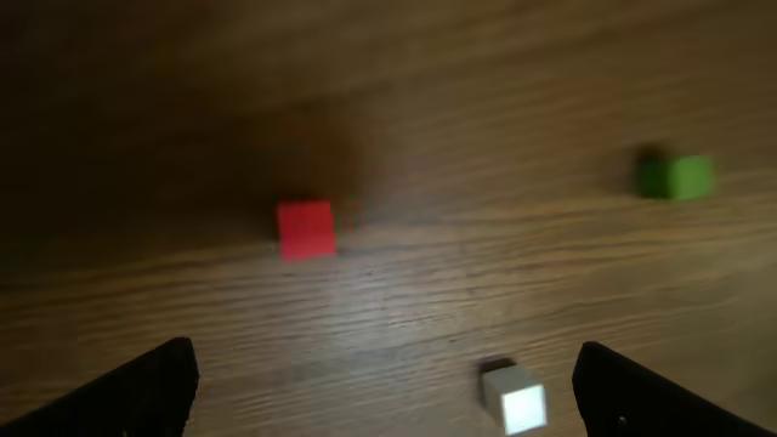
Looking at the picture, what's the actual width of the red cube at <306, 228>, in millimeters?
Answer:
Maybe 30mm.
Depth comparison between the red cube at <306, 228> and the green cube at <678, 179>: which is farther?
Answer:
It's the green cube.
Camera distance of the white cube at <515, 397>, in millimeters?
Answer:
229mm from the camera.
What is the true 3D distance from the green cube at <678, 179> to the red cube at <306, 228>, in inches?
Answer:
9.4in or so.
